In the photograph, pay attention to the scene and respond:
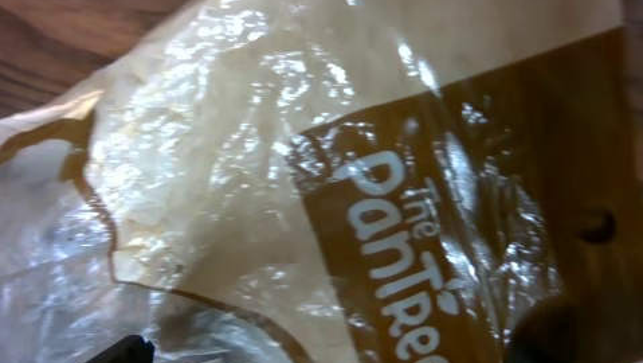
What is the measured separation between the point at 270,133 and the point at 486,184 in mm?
48

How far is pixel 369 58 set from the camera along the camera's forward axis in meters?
0.09

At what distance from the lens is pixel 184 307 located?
0.11 m

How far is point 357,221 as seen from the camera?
0.323 feet

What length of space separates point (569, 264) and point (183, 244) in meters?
0.09

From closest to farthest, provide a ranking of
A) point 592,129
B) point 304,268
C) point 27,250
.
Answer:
point 592,129 → point 304,268 → point 27,250

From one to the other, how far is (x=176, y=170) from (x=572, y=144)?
0.09 metres

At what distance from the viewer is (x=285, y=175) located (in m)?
0.10

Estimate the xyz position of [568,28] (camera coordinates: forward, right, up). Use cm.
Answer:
(7.6, 4.4, 2.7)

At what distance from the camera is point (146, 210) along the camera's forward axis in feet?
0.37

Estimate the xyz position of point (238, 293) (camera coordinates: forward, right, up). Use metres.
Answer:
(0.111, -0.021, -0.029)

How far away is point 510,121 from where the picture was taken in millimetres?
85

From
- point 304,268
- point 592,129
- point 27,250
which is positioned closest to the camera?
point 592,129

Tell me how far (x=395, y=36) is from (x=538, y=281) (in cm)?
6.0

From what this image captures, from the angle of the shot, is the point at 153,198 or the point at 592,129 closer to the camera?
the point at 592,129

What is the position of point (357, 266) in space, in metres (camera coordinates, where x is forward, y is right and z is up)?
(0.101, 0.009, -0.020)

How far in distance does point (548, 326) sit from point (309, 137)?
2.65 inches

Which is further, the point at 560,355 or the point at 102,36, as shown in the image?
the point at 102,36

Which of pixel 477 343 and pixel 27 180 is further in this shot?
pixel 27 180

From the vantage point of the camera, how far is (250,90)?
0.326 feet

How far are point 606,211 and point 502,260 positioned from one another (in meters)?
0.02

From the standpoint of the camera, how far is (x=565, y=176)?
85mm

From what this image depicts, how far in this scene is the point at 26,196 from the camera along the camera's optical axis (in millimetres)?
124
